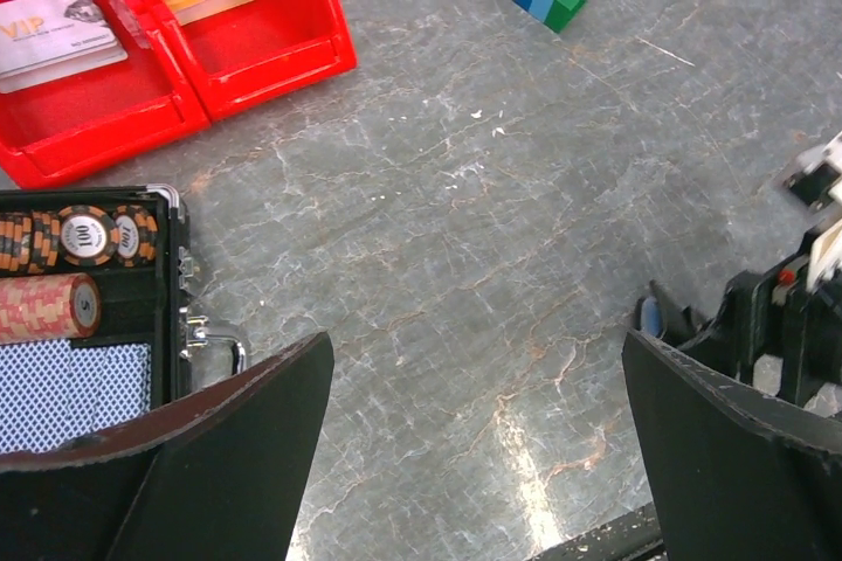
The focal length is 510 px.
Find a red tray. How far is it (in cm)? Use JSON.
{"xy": [270, 37], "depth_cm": 41.9}
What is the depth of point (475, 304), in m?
0.397
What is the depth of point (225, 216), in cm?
37.1
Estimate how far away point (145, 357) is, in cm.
30.6
